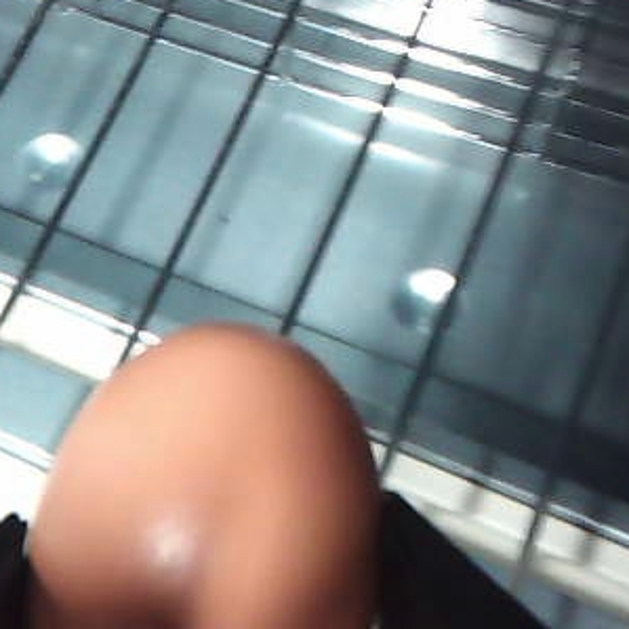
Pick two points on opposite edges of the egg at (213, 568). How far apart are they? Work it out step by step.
Real span ≈ 3.8 cm
Edge pixels: (29, 561), (376, 576)
Apparent span = √((376 - 29)² + (576 - 561)²) = 347 px
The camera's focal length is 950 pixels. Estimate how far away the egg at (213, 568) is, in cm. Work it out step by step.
Distance = focal length × real span / apparent span = 950 × 3.8 / 347 = 10.4 cm
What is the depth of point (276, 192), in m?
0.23
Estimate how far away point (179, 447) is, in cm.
10.4
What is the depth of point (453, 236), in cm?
22.3
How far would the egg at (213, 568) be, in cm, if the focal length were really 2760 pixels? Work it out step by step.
Distance = focal length × real span / apparent span = 2760 × 3.8 / 347 = 30.2 cm
